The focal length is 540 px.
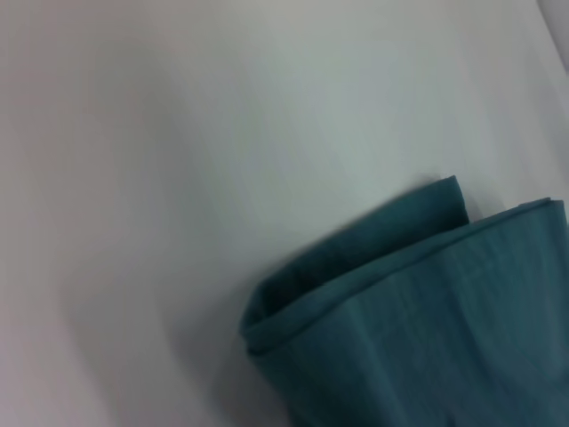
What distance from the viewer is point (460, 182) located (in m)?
0.357

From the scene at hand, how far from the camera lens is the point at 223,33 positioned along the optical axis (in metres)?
0.246

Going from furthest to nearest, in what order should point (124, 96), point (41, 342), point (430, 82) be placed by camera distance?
point (430, 82) → point (124, 96) → point (41, 342)

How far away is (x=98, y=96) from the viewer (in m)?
0.191

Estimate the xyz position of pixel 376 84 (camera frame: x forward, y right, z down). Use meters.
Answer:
(0.324, 0.058, -0.079)

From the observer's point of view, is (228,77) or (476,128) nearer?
(228,77)

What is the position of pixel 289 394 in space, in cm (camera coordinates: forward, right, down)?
(19.9, 0.4, 6.5)

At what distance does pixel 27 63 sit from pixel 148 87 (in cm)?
4.4

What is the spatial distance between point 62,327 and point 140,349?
2.5cm

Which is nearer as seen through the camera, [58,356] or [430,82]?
[58,356]

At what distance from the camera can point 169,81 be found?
0.705ft

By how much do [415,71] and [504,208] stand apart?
0.118 metres

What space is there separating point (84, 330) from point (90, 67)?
0.092m

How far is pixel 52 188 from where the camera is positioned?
0.554 ft

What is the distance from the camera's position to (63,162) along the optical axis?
0.174 metres

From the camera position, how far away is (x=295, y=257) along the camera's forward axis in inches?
9.11

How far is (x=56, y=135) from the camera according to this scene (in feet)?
0.577
